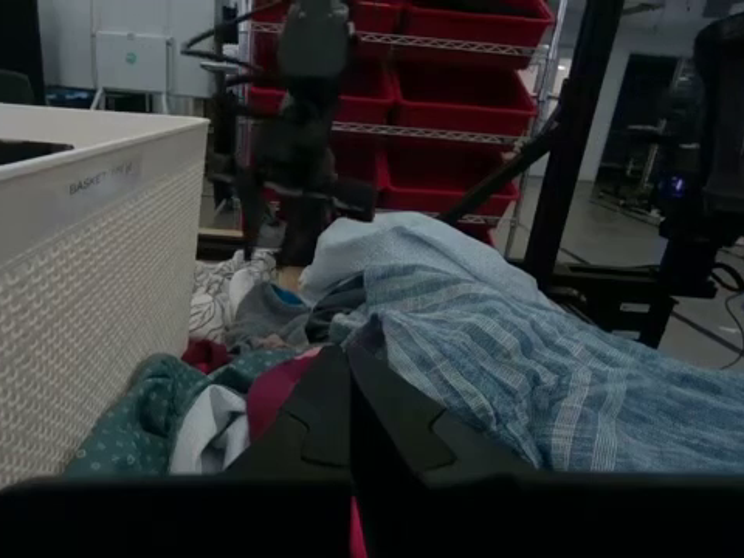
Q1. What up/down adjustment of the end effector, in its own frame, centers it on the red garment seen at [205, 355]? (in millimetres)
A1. down 131

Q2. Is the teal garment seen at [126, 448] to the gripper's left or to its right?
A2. left

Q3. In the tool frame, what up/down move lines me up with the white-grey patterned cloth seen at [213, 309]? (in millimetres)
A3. down 123

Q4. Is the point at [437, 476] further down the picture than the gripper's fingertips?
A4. yes

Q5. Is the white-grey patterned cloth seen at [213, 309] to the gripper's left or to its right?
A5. left

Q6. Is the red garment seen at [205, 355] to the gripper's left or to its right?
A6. left

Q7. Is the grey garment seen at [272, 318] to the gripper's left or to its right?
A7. left

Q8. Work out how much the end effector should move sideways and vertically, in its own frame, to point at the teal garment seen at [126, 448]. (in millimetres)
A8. left 79, down 70

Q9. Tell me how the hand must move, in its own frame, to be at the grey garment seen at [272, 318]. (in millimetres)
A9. left 41, down 128, forward 315

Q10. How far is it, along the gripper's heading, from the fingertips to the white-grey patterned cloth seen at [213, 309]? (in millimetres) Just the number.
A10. 324

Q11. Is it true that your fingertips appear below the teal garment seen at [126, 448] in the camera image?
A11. no

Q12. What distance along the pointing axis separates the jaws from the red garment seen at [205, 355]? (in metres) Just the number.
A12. 0.250

